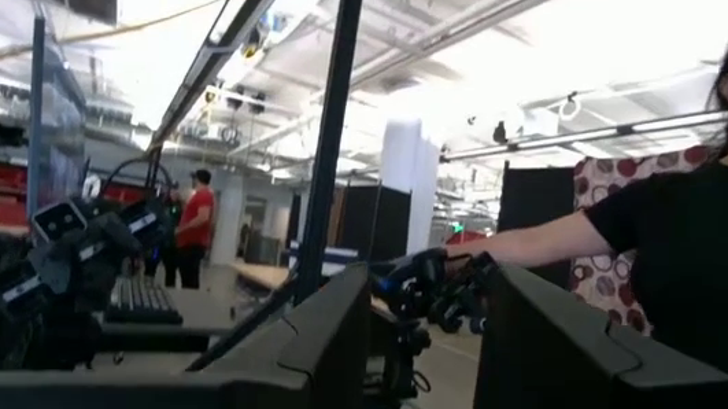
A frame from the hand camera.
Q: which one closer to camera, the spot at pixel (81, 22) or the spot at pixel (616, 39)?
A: The spot at pixel (616, 39)
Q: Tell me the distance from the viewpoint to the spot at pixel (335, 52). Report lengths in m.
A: 0.87 metres
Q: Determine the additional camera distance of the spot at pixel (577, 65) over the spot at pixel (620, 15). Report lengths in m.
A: 0.75 metres
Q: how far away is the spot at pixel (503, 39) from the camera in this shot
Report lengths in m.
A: 3.86 metres
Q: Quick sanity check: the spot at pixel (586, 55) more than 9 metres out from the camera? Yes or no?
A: No
